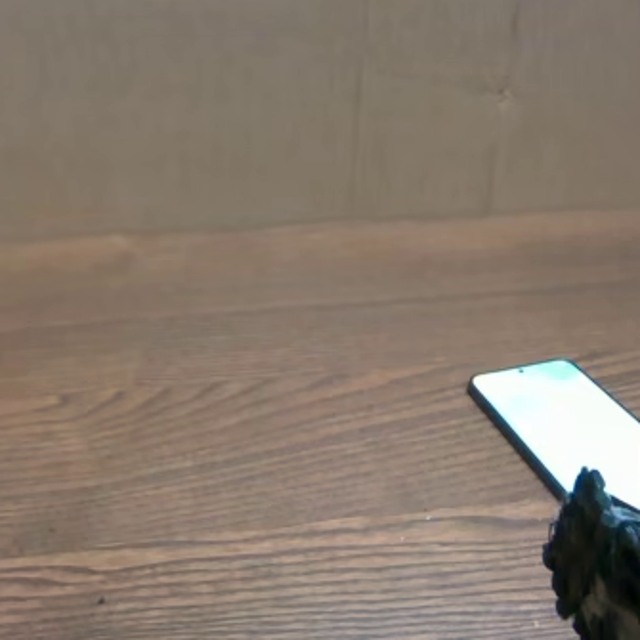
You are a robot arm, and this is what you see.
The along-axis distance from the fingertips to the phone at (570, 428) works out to 0.21 meters.
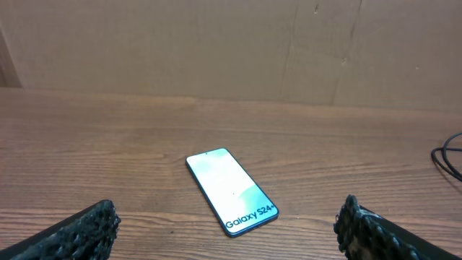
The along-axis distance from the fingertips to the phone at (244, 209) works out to 0.15 meters.
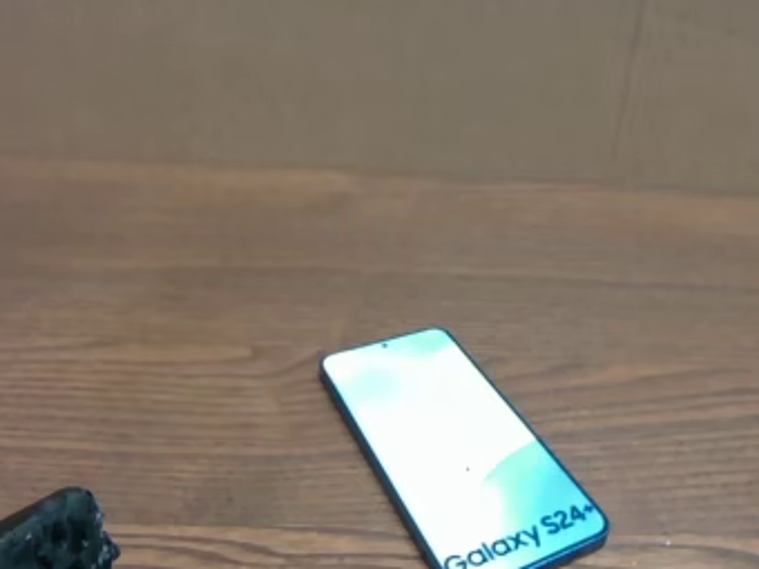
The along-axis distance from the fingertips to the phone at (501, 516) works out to 0.15 meters.
